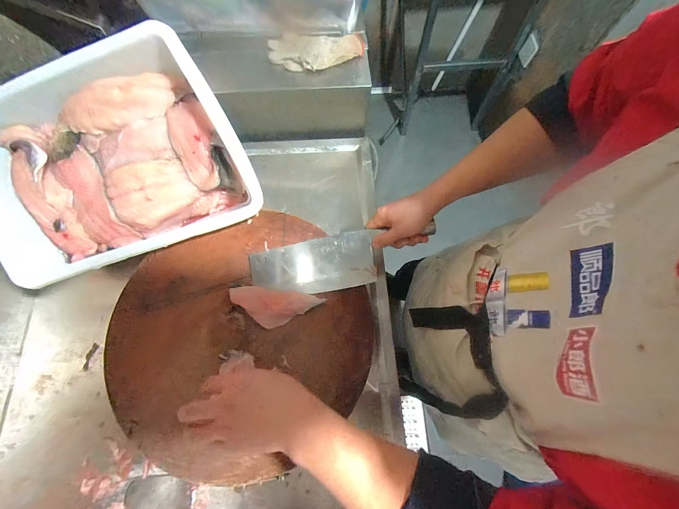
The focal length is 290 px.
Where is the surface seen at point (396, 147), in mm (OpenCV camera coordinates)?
(375, -698, 1871)

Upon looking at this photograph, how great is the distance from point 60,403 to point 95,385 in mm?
55

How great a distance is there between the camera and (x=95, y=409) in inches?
19.82

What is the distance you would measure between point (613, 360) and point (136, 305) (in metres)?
0.58

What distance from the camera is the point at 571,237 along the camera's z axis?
23.4 cm

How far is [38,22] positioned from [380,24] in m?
1.56

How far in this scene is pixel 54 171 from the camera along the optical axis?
49.1 cm

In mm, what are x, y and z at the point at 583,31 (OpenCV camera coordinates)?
(856, -784, 1004)

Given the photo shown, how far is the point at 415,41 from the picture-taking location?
71.03 inches

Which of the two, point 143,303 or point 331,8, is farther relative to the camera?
point 331,8

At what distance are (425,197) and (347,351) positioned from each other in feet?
0.89

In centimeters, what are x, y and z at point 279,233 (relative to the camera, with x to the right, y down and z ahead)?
(-10.8, -3.9, 51.5)

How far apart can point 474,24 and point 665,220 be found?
2030 mm

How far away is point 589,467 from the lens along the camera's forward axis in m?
0.20

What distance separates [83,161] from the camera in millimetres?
501

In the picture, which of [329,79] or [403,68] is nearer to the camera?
[329,79]

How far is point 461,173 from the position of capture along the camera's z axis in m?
0.41

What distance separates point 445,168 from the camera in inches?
66.16

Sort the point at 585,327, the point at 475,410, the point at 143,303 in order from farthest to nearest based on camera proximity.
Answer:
the point at 143,303, the point at 475,410, the point at 585,327

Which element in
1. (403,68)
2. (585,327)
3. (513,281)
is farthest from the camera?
(403,68)

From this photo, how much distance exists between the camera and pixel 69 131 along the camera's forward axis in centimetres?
49.8

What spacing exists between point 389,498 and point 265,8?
31.14 inches

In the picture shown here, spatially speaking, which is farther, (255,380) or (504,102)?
(504,102)
